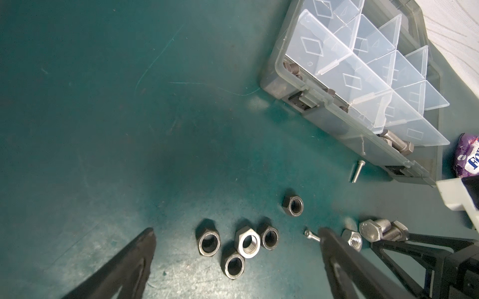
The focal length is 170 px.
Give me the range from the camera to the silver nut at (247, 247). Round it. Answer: 17 cm
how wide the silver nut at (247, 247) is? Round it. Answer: 3 cm
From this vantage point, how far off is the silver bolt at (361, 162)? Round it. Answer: 25 cm
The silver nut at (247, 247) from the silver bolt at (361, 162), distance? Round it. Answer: 21 cm
